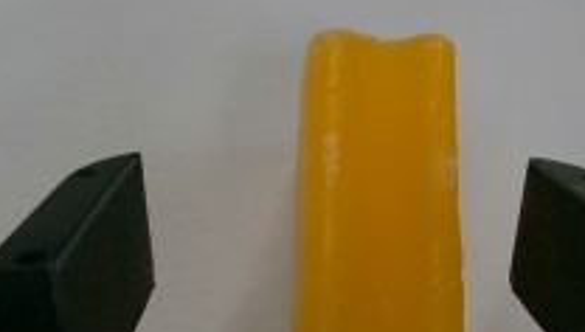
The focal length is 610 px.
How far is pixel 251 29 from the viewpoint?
0.653 ft

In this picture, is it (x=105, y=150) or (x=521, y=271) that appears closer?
(x=521, y=271)

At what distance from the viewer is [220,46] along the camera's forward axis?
19.7cm

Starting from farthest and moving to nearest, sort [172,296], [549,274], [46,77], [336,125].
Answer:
[46,77] → [172,296] → [336,125] → [549,274]

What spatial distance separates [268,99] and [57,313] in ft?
0.41

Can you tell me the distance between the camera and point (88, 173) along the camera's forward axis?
0.10 m

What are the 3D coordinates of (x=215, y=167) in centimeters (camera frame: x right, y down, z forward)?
(-2.3, 0.1, 18.3)

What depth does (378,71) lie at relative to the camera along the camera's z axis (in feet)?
0.40

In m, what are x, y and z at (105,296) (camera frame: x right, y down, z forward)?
(-0.027, 0.019, 0.088)

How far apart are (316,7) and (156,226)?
0.287 ft

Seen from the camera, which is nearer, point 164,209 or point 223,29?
point 164,209

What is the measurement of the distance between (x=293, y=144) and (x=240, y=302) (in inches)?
1.97

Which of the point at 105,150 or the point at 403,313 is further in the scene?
the point at 105,150

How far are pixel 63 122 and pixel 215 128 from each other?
46 millimetres

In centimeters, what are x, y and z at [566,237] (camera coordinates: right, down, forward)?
(4.2, 1.1, 9.3)

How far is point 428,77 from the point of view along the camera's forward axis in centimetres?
12.1

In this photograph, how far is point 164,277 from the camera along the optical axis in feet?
0.56

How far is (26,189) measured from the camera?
17.8 cm

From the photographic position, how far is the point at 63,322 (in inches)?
2.91

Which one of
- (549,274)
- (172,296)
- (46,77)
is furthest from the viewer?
(46,77)

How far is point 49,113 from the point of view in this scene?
0.613 ft

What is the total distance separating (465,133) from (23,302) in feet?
0.48
